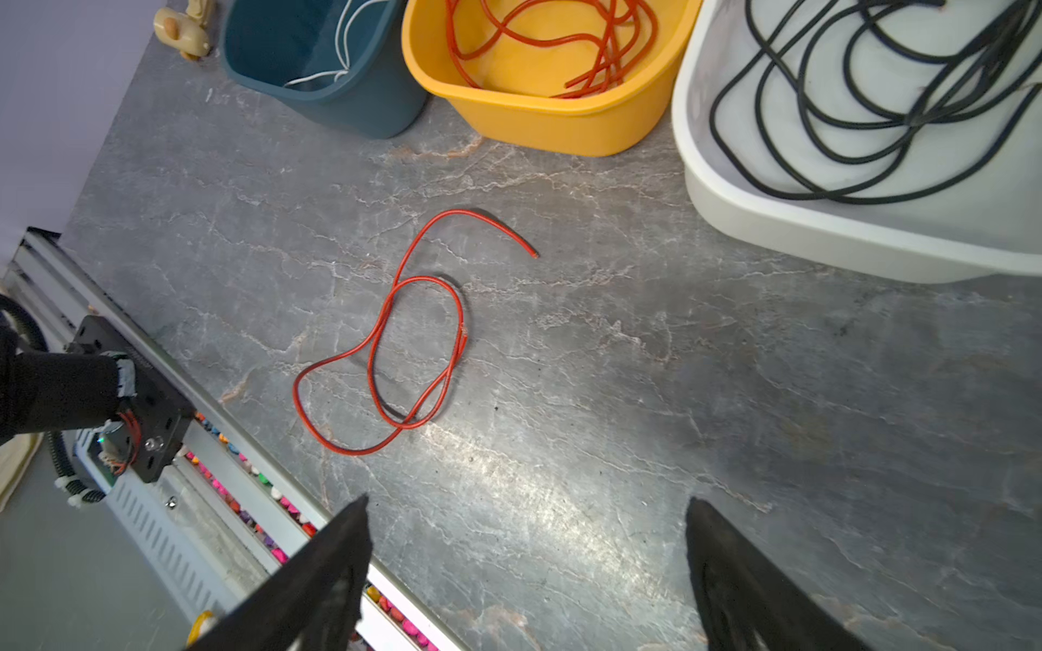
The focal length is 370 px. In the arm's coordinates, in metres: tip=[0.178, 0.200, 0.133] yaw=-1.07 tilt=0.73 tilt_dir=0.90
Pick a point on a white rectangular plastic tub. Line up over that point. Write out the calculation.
White rectangular plastic tub: pixel (863, 245)
Going straight down, the gripper lands at: (593, 448)
Offset right in the picture ≈ 0.111 m
Offset up in the picture ≈ 0.080 m
Picture right, in the arm's axes = (cos(yaw), sin(yaw)) = (cos(-1.07), sin(-1.07)) = (0.480, -0.877)
Picture up, in the arm's axes = (-sin(yaw), cos(yaw)) = (0.877, 0.480)
Move = offset right * picture right + offset up * picture up = 0.111 * (0.480, -0.877) + 0.080 * (0.877, 0.480) = (0.123, -0.059) m
Target = tip + move = (0.178, 0.200) + (0.123, -0.059) = (0.301, 0.141) m
Length of the move = sqrt(0.123^2 + (-0.059)^2) = 0.136 m
Lined up before moving (within 0.02 m)? 0.136 >= 0.02, so no
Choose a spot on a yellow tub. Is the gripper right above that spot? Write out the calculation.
Yellow tub: pixel (598, 125)
Going straight down, the gripper lands at: (593, 448)
Offset right in the picture ≈ 0.016 m
Offset up in the picture ≈ 0.156 m
Picture right, in the arm's axes = (cos(yaw), sin(yaw)) = (cos(-1.07), sin(-1.07)) = (0.480, -0.877)
Picture up, in the arm's axes = (-sin(yaw), cos(yaw)) = (0.877, 0.480)
Move = offset right * picture right + offset up * picture up = 0.016 * (0.480, -0.877) + 0.156 * (0.877, 0.480) = (0.144, 0.061) m
Target = tip + move = (0.178, 0.200) + (0.144, 0.061) = (0.322, 0.261) m
Length of the move = sqrt(0.144^2 + 0.061^2) = 0.156 m
Lined up (within 0.02 m)? 0.156 >= 0.02, so no
